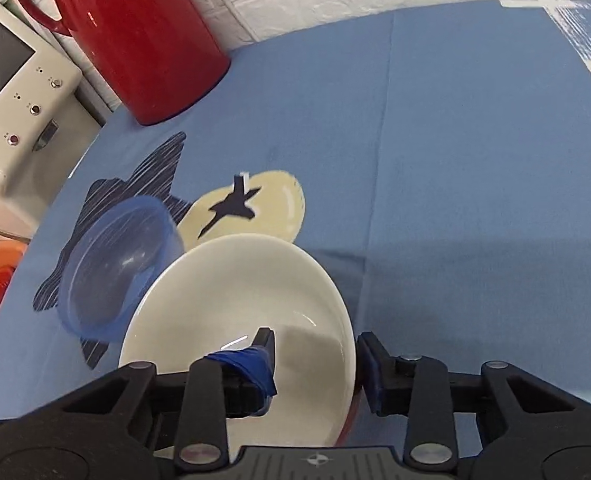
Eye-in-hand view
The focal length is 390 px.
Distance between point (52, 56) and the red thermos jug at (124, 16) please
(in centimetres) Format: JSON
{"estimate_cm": 24.8}

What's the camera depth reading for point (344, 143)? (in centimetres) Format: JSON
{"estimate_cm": 26.7}

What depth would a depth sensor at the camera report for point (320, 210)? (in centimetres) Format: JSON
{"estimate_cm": 24.0}

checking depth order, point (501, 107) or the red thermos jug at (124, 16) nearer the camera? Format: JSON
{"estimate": "point (501, 107)"}

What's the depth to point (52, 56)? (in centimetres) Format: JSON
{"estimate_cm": 47.1}

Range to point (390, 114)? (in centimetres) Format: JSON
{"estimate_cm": 26.6}

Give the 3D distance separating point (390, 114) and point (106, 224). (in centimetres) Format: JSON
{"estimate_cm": 21.9}

